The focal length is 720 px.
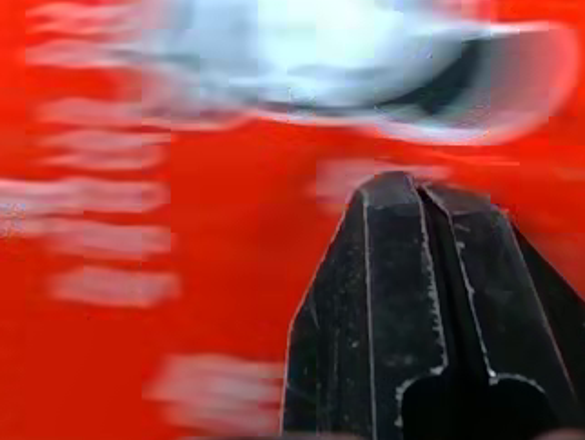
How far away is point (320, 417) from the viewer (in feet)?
0.22

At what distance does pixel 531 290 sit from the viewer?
7.0cm

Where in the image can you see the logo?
[338,11]

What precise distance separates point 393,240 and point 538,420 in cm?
2.4

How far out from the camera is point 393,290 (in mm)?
70

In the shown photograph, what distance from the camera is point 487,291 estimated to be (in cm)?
7.0

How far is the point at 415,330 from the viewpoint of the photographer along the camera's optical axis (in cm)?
6.6

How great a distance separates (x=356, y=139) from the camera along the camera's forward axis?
114mm

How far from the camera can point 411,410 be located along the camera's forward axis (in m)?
0.06

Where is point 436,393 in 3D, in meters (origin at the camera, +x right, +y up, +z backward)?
(0.013, -0.015, -0.063)

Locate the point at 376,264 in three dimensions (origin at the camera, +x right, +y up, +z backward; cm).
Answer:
(0.9, -0.4, -7.4)

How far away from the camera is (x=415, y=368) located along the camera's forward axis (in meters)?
0.06
